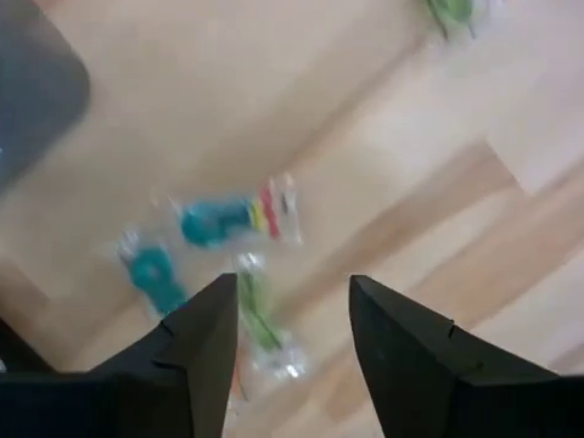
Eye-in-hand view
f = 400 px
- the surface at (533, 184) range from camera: 21.7 cm.
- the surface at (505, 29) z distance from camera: 20.1 cm.
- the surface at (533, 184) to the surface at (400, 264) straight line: 7.9 cm.
